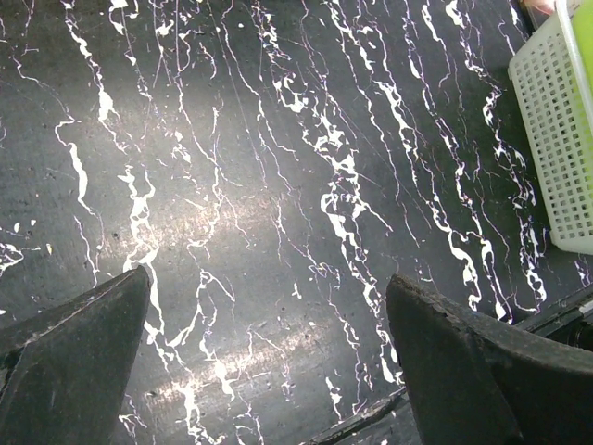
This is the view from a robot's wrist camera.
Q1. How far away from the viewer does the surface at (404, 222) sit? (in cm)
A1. 45.9 cm

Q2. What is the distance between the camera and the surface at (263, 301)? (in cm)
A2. 37.2 cm

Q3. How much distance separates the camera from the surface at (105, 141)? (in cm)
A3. 34.0 cm

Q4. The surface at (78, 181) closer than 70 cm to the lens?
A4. yes

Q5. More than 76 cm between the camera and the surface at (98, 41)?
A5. no

